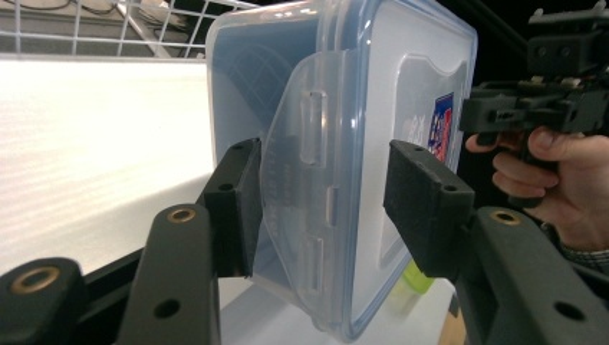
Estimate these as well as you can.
distance from the spot at x=19, y=204 to the spot at x=2, y=242 (millimetres)? Digits only. -> 41
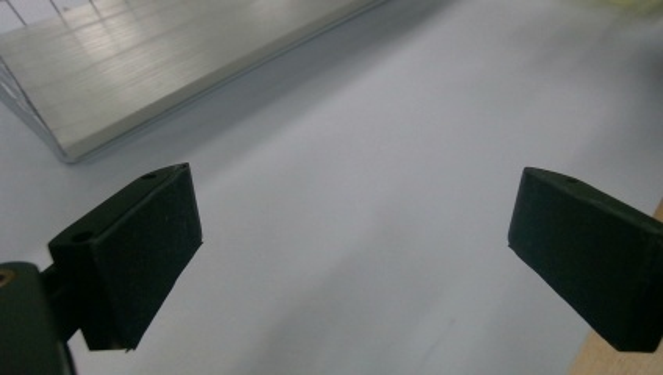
distance from the spot at x=44, y=196 to the spot at x=211, y=133 (millimetres)? Digits only. -> 97
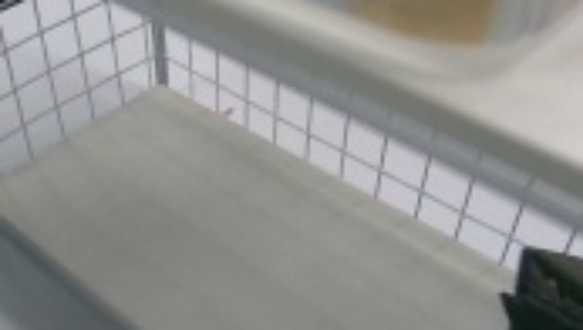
distance from the spot at x=473, y=42 to the spot at x=92, y=220 (millimetres)? Digits only. -> 281
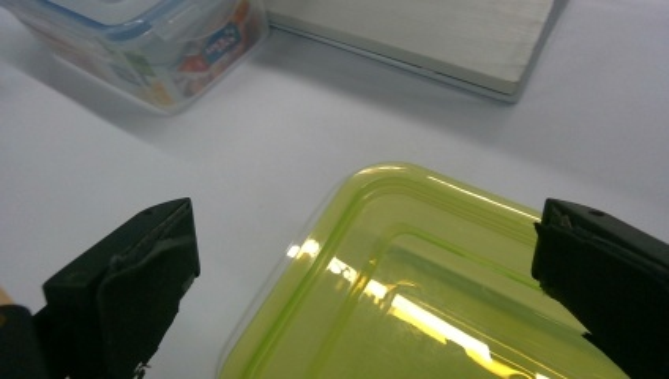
distance from the spot at x=641, y=71 to the spot at x=382, y=305 (millimetres)? Digits only. -> 225
